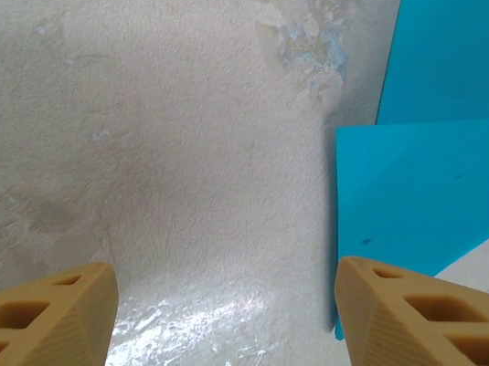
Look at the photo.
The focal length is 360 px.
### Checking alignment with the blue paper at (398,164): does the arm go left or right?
right

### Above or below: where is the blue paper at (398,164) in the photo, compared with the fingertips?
above

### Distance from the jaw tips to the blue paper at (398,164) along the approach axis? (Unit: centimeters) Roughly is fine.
6

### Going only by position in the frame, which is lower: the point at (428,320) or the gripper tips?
the point at (428,320)

